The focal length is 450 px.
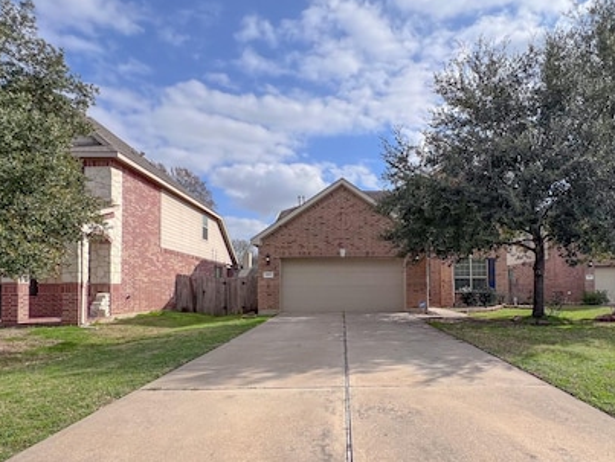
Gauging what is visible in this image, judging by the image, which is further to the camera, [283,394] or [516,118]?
[516,118]

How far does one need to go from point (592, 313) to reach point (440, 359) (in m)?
11.5

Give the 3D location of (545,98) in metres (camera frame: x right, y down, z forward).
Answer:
(5.68, -3.12, 10.60)

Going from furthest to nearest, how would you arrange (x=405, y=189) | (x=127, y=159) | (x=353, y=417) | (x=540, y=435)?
(x=127, y=159), (x=405, y=189), (x=353, y=417), (x=540, y=435)

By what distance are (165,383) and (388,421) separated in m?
3.17

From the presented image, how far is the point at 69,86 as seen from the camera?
33.8 feet

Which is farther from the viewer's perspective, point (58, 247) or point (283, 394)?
point (58, 247)

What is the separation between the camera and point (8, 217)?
8576 millimetres

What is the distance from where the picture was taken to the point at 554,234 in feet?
35.0

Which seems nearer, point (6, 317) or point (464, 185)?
point (464, 185)

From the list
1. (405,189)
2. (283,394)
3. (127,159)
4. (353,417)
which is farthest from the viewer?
(127,159)

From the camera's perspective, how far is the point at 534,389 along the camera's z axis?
4.94 metres

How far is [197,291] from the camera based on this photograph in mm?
18899

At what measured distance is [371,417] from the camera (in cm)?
416

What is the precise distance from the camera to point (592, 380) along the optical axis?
5.19 meters

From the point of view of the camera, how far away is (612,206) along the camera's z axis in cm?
937

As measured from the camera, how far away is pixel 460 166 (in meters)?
10.6

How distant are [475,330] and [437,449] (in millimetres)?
7730

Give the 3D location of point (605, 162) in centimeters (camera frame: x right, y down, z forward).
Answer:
(652, -149, 949)

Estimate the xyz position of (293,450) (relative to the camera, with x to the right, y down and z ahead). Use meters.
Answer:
(-0.10, 1.75, 3.45)

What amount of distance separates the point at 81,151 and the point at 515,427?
47.7 ft

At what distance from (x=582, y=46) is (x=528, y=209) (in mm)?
4806

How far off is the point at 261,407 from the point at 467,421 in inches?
81.8
